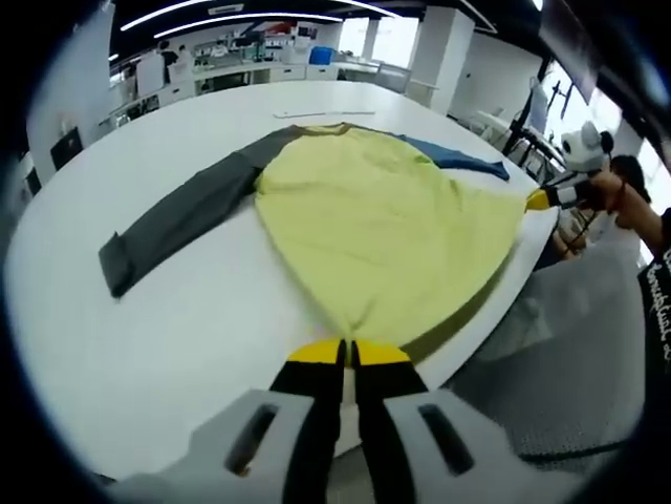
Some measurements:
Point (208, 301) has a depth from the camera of 6.5 inches.
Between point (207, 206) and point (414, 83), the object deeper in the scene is point (414, 83).
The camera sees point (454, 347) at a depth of 6.7 inches.
